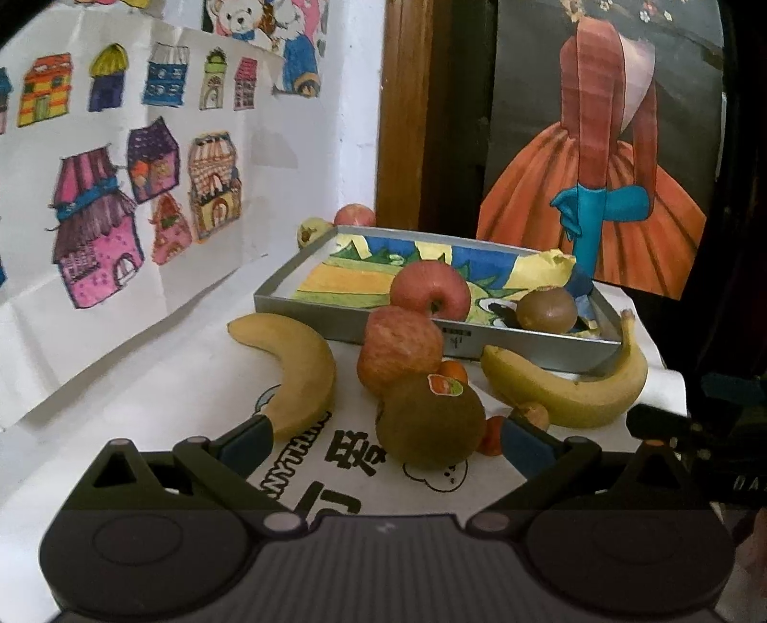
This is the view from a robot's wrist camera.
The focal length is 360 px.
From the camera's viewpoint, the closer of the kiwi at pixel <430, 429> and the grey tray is the kiwi.
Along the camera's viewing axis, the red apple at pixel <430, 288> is 28.5 centimeters out.
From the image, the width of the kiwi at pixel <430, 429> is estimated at 6.4 centimeters.
